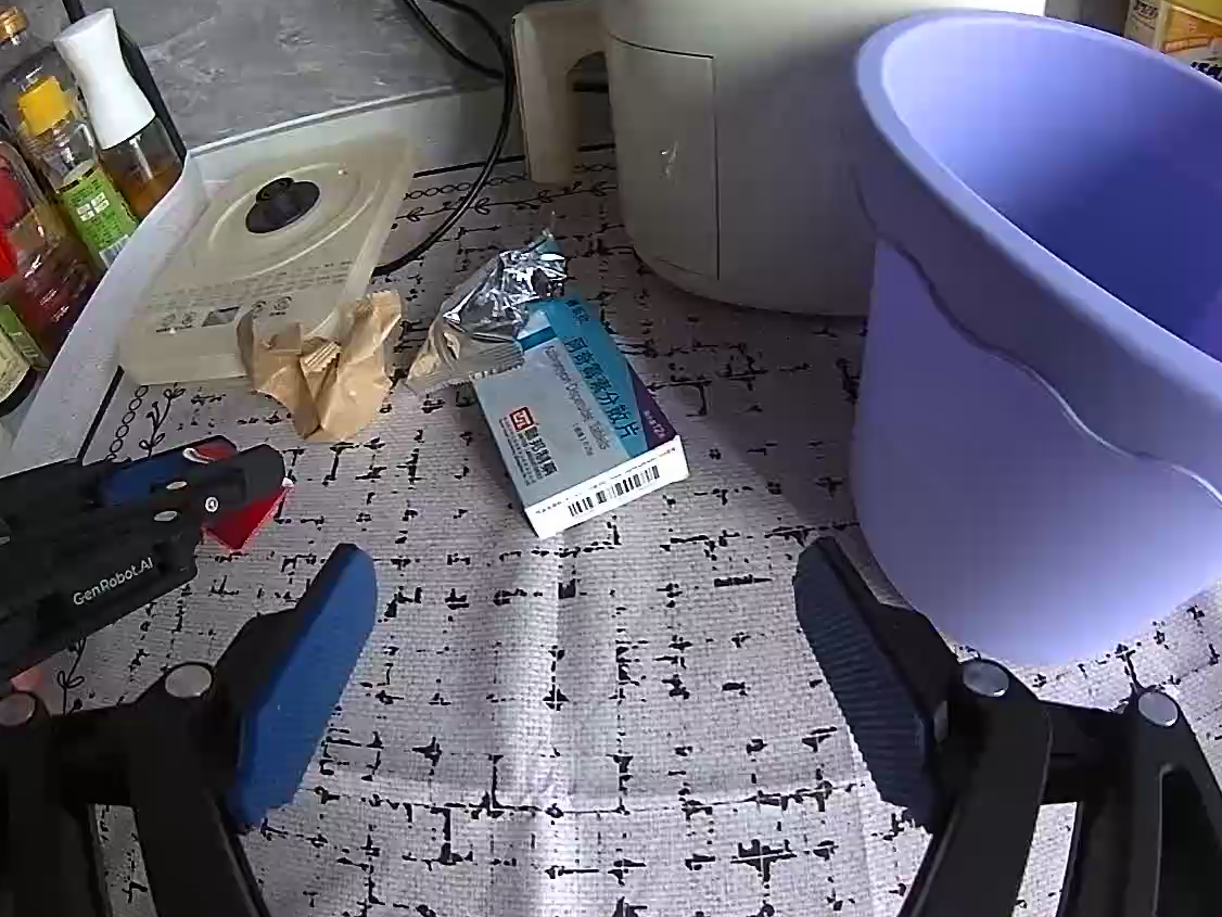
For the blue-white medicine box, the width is 6.1 cm.
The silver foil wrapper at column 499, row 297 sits 29.4 cm from the camera.
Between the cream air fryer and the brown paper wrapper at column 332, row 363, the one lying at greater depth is the brown paper wrapper.
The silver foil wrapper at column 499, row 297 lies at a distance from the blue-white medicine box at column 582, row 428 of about 7.5 cm.
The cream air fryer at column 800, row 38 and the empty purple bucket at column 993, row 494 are 16.6 cm apart.
